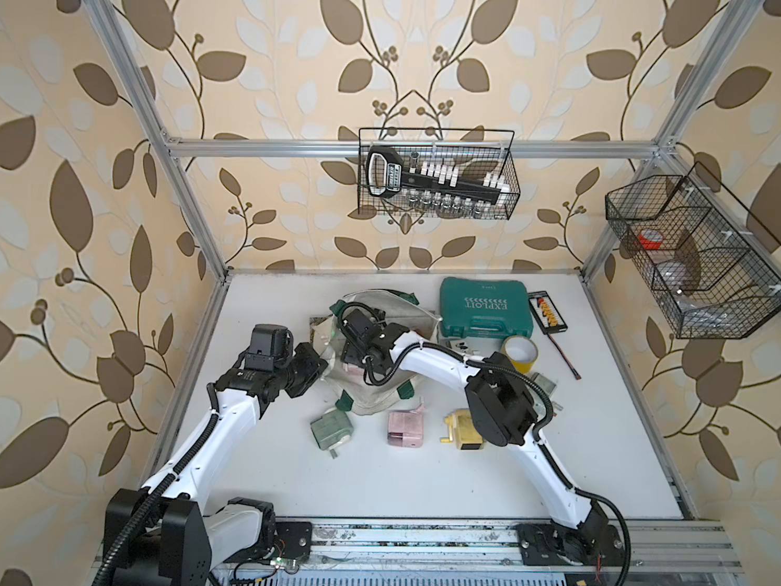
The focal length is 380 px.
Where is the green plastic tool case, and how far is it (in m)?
(474, 308), 1.067 m
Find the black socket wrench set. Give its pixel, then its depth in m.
(419, 185), 0.869 m
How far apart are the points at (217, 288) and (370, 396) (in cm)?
66.9
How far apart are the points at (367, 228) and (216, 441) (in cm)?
77.4
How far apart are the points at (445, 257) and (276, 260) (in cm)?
53.9
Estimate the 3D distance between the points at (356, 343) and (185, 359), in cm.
58.8
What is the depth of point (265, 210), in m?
1.085
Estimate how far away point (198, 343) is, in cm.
111.2
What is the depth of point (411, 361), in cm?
68.3
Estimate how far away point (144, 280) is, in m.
0.900
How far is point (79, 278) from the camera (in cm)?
69.2
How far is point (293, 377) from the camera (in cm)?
71.0
